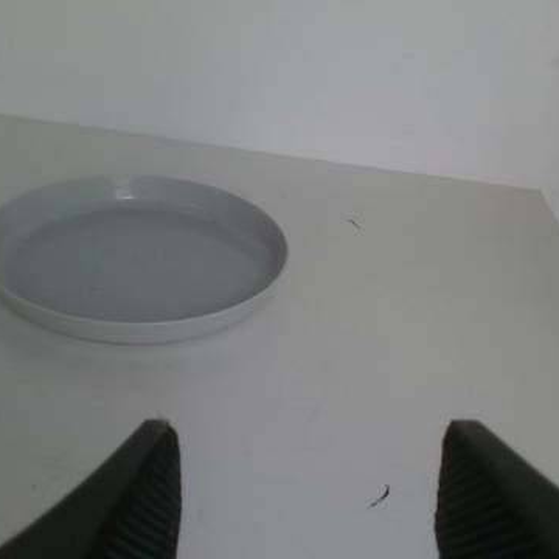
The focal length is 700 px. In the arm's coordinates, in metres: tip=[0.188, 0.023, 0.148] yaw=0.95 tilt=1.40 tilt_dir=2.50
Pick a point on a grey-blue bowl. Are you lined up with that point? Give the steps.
Grey-blue bowl: at (134, 255)
Going straight down, the gripper lands: below the picture
Error right in the picture ~ -0.086 m
Error up in the picture ~ 0.308 m
Picture right, in the arm's axes = (cos(yaw), sin(yaw)) = (cos(0.95), sin(0.95)) = (0.582, 0.813)
Picture up, in the arm's axes = (-sin(yaw), cos(yaw)) = (-0.813, 0.582)
Move = error right * picture right + error up * picture up = -0.086 * (0.582, 0.813) + 0.308 * (-0.813, 0.582) = (-0.300, 0.109) m
New position = tip + move = (0.188, 0.023) + (-0.300, 0.109) = (-0.112, 0.132) m
Distance to move = sqrt((-0.300)**2 + 0.109**2) = 0.319 m
Lined up (within 0.02 m)? 0.319 >= 0.02, so no
